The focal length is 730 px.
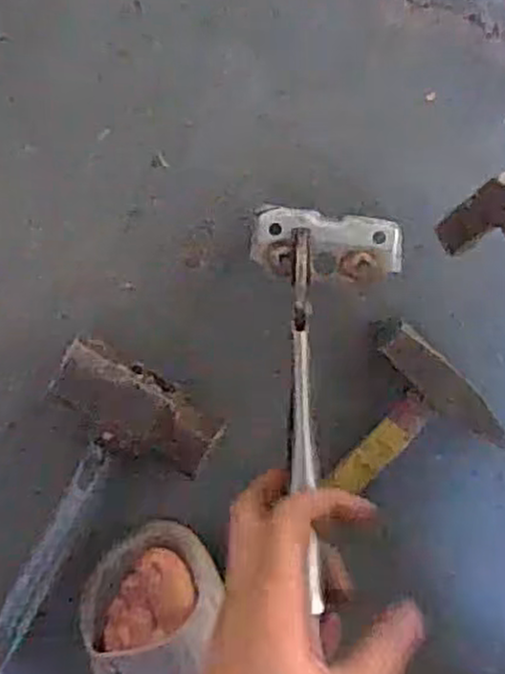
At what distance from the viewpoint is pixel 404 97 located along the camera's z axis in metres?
0.461

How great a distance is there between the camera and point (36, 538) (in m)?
0.512

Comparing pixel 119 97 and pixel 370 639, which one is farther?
pixel 119 97

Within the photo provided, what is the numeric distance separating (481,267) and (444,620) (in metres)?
0.281

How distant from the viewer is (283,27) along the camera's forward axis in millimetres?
449

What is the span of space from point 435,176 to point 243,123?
0.134 meters

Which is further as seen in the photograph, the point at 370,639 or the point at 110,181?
the point at 110,181

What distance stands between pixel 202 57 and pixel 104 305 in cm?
17.3

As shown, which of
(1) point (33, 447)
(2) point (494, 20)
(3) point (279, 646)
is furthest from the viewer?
(1) point (33, 447)

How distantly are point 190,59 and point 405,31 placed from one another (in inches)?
5.48

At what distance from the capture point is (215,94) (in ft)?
1.521

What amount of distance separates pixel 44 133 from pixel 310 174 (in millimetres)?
173

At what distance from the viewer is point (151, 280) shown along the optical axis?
492 mm

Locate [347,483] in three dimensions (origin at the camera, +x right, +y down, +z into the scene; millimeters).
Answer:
(65, 96, 503)

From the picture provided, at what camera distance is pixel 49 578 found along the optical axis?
523 millimetres

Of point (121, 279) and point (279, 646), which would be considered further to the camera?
point (121, 279)

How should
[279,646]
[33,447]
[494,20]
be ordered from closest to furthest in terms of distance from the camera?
[279,646] → [494,20] → [33,447]

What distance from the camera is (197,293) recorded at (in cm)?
49.7

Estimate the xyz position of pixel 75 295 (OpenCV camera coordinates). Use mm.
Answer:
(-115, -29, 490)

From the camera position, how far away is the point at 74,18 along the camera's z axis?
44.6cm

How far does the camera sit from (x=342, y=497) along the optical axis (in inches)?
14.57

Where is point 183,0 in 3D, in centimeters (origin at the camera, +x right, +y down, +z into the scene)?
(-4.4, -21.1, 44.3)

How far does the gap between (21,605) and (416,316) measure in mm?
326
